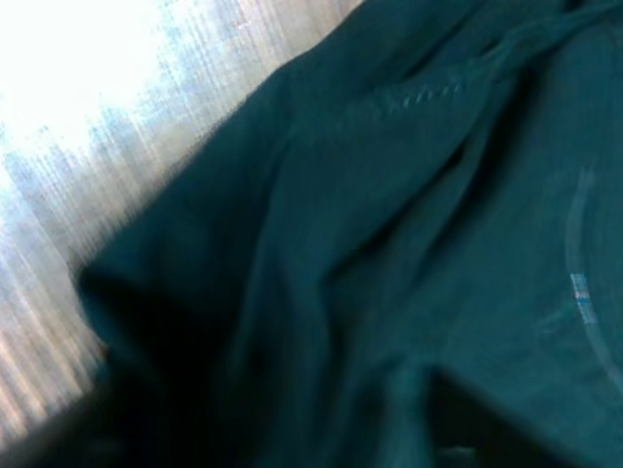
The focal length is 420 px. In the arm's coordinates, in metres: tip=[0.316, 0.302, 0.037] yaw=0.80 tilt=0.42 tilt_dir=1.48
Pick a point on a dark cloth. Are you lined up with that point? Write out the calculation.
Dark cloth: pixel (418, 229)
Where the gripper would land: (233, 311)
Error right in the picture ≈ 0.067 m
Error up in the picture ≈ 0.024 m
Picture right, in the arm's axes = (cos(yaw), sin(yaw)) = (cos(0.80), sin(0.80)) = (0.697, 0.717)
Picture up, in the arm's axes = (-sin(yaw), cos(yaw)) = (-0.717, 0.697)
Move = error right × picture right + error up × picture up = 0.067 × (0.697, 0.717) + 0.024 × (-0.717, 0.697) = (0.029, 0.065) m
Goal = tip + move = (0.316, 0.302) + (0.029, 0.065) = (0.345, 0.367) m
Distance to move = √(0.029² + 0.065²) = 0.071 m
Lined up (within 0.02 m)? 0.071 ≥ 0.02, so no
